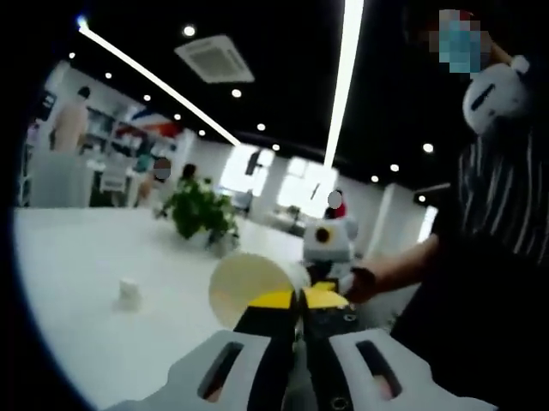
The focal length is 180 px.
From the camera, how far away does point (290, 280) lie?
109mm

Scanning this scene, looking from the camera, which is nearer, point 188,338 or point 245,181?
point 188,338

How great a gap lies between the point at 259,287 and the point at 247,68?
2.473m

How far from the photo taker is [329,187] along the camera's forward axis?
541.1 cm

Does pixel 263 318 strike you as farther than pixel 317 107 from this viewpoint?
No

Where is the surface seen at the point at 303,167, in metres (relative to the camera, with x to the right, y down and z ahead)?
(0.288, -1.339, 5.518)

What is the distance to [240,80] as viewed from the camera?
1980mm

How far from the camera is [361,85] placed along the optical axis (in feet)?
6.632

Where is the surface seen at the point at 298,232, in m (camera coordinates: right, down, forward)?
(0.077, 0.393, 3.320)

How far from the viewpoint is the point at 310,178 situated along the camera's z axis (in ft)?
17.969

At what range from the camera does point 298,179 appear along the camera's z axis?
5490 millimetres

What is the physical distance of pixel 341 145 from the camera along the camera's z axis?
425.8cm

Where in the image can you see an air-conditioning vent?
(215, 58)

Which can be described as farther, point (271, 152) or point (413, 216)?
point (271, 152)

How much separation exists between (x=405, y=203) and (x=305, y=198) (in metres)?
3.038

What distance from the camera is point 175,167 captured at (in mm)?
5033

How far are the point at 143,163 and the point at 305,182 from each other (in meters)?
4.405

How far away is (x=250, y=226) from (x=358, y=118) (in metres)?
2.690
